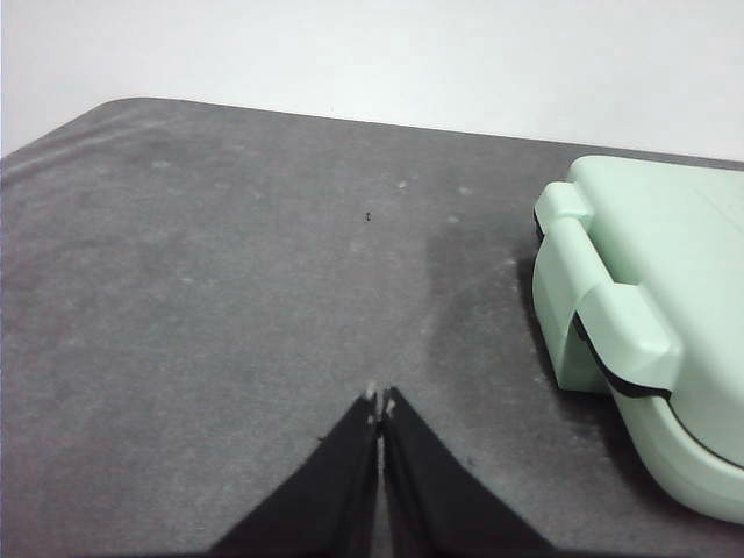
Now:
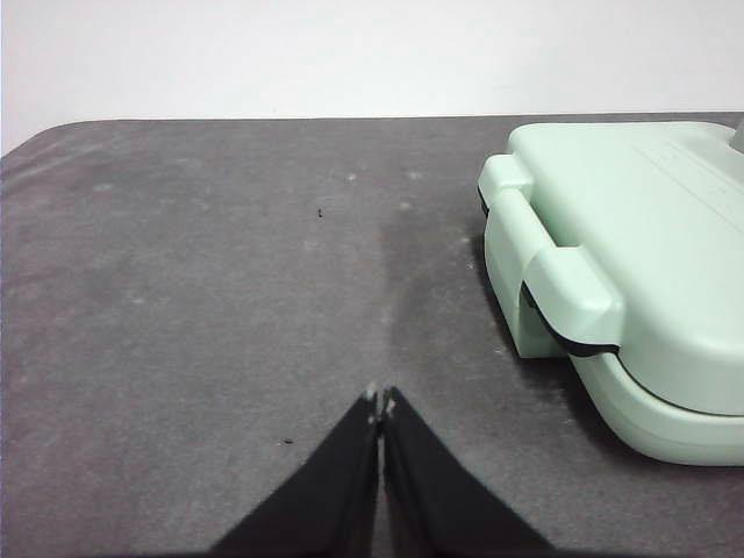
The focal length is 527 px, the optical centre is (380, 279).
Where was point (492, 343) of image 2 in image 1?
[531, 369]
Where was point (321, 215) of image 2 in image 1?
[369, 219]
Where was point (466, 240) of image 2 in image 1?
[512, 262]
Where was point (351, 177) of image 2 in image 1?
[402, 185]
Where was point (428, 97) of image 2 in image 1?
[485, 114]
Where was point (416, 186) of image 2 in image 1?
[466, 202]
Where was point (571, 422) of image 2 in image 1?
[606, 460]
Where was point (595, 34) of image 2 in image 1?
[663, 72]
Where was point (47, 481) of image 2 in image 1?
[86, 444]
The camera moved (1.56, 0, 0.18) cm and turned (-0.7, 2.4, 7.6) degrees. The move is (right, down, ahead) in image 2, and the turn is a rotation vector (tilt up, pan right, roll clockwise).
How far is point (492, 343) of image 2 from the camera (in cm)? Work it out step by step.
Match in image 1: (531, 369)
Lens distortion: small
Corrected for the turn = (531, 369) rotated by (0.7, -2.4, -7.6) degrees = (517, 342)
Disparity in x = 517 - 492 = 25 px
Pixels from centre = 517 - 380 = 137 px
Depth = (focal length * move right - pixels from centre * move ahead) / disparity = (527 * 1.56 - 137 * 0.18) / 25 = (822.12 - 24.66) / 25 = 797.46 / 25 = 31.9 cm
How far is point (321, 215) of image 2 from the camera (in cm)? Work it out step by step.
Match in image 1: (369, 219)
Lens distortion: small
Corrected for the turn = (369, 219) rotated by (0.7, -2.4, -7.6) degrees = (339, 216)
Disparity in x = 339 - 321 = 18 px
Pixels from centre = 339 - 380 = -41 px
Depth = (focal length * move right - pixels from centre * move ahead) / disparity = (527 * 1.56 - (-41) * 0.18) / 18 = (822.12 - (-7.38)) / 18 = 829.5 / 18 = 46.1 cm
